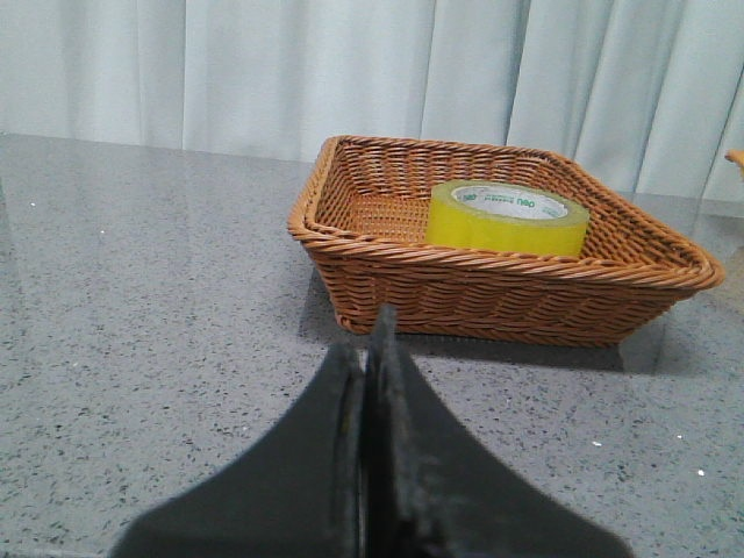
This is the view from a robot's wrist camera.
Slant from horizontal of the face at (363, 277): 63 degrees
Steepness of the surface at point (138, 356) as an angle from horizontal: 0 degrees
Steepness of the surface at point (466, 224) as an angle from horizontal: 86 degrees
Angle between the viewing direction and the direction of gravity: 67 degrees
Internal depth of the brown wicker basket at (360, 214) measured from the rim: 5.9cm
